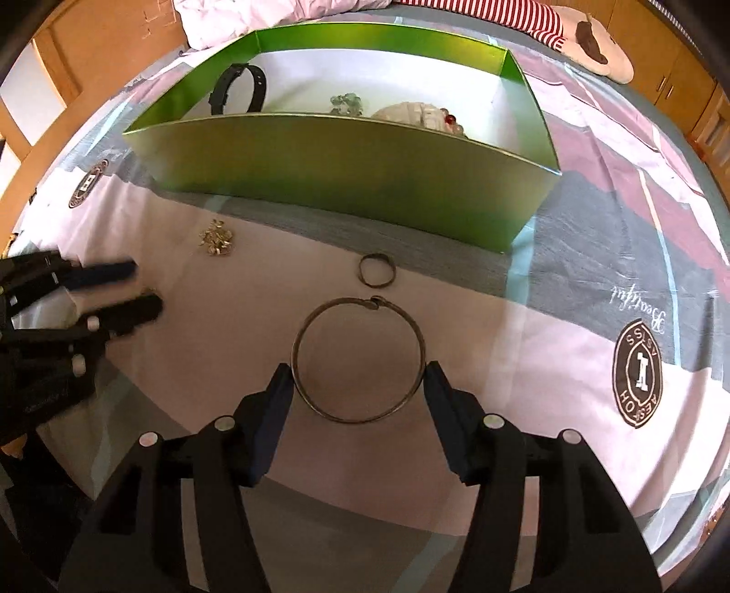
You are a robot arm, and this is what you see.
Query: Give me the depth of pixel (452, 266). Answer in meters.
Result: 0.155m
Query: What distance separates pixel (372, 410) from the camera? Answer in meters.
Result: 0.129m
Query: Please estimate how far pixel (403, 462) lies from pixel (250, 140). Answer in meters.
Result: 0.182m
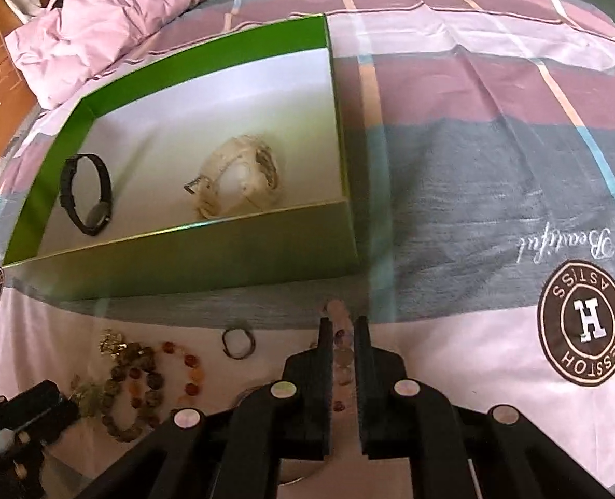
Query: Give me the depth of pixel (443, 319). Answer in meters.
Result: 0.161m
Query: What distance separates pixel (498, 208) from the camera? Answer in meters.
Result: 0.183m
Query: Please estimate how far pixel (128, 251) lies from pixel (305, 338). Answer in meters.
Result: 0.108m
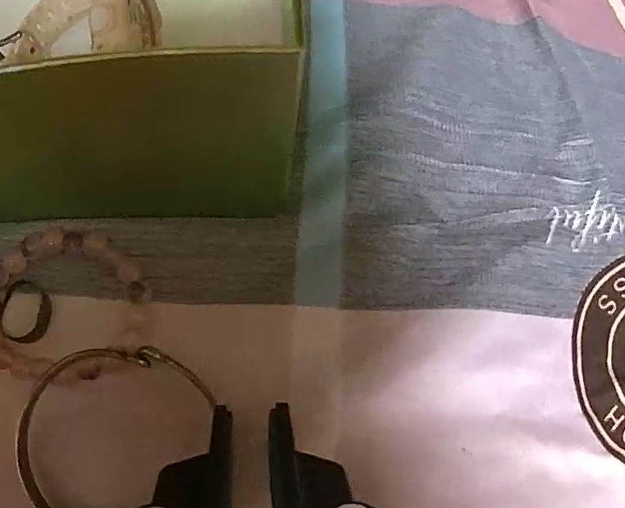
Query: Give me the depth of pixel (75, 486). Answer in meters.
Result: 0.123m
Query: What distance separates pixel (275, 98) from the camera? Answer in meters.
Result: 0.116m
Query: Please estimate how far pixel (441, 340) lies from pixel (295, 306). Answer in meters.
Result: 0.048m
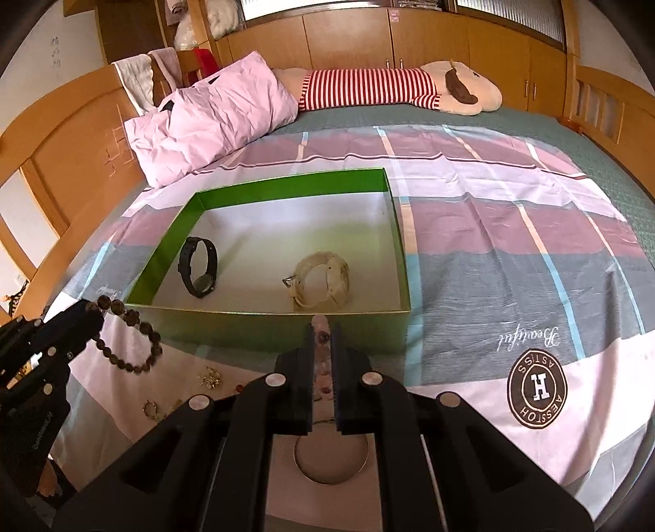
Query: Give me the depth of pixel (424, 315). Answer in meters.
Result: 0.230m
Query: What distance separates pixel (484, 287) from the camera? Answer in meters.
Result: 0.236m
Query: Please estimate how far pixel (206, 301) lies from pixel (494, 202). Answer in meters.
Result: 0.444m
